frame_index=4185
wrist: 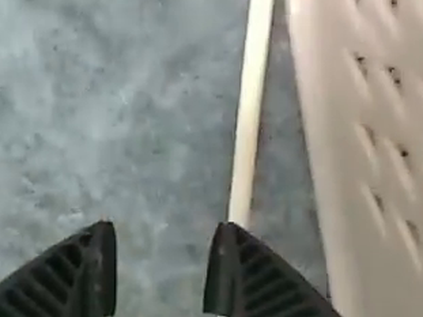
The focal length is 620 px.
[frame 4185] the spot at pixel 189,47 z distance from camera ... 17 cm.
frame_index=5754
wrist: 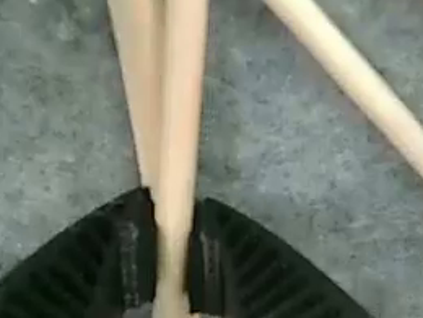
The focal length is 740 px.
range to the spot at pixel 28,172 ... 15 cm.
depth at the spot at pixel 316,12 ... 14 cm.
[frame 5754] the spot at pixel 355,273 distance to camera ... 17 cm.
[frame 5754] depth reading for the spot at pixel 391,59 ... 15 cm.
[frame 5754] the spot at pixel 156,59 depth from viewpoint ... 14 cm.
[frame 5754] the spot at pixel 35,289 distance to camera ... 11 cm.
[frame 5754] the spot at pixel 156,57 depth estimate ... 14 cm.
